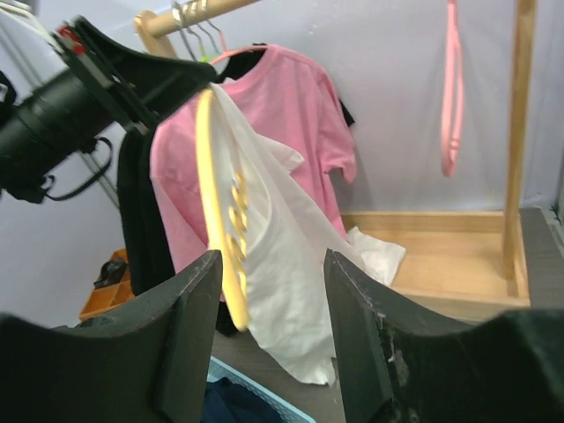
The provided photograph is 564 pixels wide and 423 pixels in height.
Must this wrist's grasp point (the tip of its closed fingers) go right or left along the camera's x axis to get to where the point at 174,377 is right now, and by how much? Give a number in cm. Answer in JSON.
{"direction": "left", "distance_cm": 2.3}

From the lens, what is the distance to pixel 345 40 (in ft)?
2.204

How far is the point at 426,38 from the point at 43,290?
3.453 ft

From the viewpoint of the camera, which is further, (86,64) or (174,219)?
(174,219)

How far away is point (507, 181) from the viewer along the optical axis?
1.654 ft

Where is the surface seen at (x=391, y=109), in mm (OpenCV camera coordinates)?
(242, -223, 729)

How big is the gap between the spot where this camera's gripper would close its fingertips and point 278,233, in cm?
25.4

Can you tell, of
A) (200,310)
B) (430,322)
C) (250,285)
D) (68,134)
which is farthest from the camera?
(250,285)

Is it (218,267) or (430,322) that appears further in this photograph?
(218,267)

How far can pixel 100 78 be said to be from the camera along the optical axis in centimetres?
27.3

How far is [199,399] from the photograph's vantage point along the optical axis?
0.358ft

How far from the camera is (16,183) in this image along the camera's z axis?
0.293 m

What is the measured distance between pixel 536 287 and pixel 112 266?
38.86 inches

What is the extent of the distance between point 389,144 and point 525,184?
0.307 metres

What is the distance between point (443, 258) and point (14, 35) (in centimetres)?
120.7

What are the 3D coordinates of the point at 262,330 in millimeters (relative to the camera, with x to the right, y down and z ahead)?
(-20, 153, 461)

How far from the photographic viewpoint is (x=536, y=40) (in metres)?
0.588

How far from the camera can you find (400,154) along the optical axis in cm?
78.7

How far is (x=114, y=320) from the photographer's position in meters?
0.074

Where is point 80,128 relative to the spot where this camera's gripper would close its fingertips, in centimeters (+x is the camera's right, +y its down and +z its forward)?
(-16.4, -9.2, 14.1)

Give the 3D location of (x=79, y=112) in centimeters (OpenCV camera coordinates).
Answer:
(-16.3, -8.5, 28.3)

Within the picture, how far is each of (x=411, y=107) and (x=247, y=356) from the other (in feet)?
1.979

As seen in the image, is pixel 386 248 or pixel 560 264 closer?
pixel 560 264

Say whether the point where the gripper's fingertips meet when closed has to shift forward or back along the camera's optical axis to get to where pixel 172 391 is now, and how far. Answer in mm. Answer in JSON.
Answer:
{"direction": "back", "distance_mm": 68}

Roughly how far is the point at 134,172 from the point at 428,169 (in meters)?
0.625

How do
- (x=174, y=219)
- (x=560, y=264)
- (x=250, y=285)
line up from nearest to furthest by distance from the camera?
(x=250, y=285) < (x=174, y=219) < (x=560, y=264)

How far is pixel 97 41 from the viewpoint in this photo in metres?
0.277
